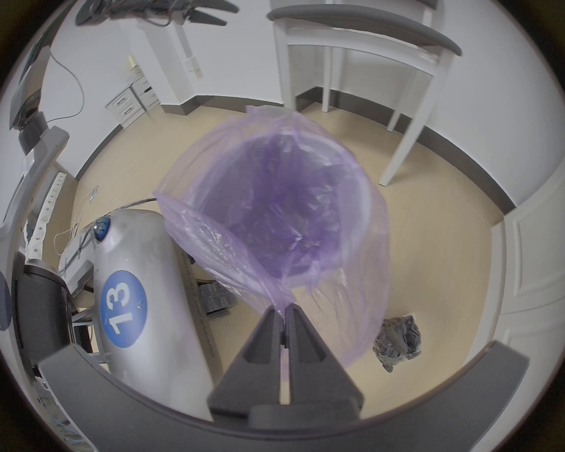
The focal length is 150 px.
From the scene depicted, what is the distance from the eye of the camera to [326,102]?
0.590 m

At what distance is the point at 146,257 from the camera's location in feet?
0.502

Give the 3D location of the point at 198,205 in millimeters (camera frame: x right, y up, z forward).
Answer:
(-102, 25, 171)

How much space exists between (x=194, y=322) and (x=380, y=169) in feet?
2.098

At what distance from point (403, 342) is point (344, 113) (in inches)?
35.13

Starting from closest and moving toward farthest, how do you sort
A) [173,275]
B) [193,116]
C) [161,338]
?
[161,338]
[173,275]
[193,116]

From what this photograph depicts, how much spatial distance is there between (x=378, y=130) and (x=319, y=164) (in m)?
0.643

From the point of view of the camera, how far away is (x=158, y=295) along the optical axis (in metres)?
0.138

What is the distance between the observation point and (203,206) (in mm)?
177

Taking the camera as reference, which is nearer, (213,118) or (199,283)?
(199,283)

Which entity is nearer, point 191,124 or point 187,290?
point 187,290

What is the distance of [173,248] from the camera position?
0.627 ft

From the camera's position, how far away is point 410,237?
360 millimetres

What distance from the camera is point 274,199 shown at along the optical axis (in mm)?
289

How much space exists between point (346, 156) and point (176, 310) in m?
0.276

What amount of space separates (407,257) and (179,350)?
511 millimetres

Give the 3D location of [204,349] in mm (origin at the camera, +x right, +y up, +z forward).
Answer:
(-92, -147, 138)

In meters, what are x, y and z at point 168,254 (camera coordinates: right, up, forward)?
(-0.157, -0.039, 0.178)

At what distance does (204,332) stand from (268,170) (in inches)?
9.95

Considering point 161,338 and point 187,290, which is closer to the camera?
point 161,338

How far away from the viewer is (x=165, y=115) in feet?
3.171

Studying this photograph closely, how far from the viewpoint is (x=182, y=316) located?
0.472ft

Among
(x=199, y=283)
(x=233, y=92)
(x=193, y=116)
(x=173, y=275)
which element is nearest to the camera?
(x=173, y=275)
